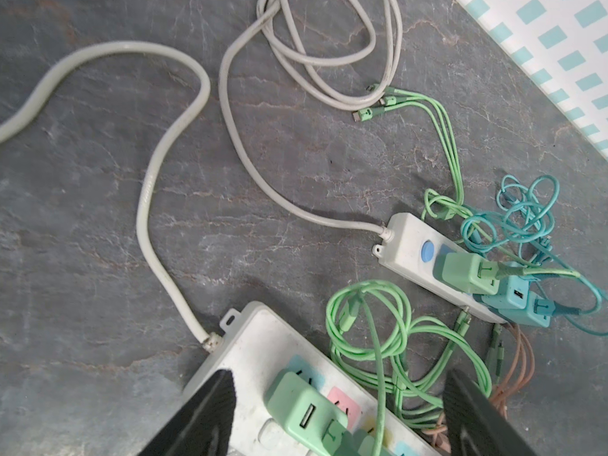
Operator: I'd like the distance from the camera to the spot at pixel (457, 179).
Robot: Its depth is about 34.8 cm.
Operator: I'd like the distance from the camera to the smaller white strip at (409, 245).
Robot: Its depth is about 28.2 cm.
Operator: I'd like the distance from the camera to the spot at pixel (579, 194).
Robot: Its depth is about 48.1 cm.
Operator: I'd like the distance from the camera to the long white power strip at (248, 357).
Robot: Its depth is about 21.7 cm.
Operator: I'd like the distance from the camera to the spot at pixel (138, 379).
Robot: Its depth is about 21.9 cm.
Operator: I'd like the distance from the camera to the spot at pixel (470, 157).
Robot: Its depth is about 37.2 cm.
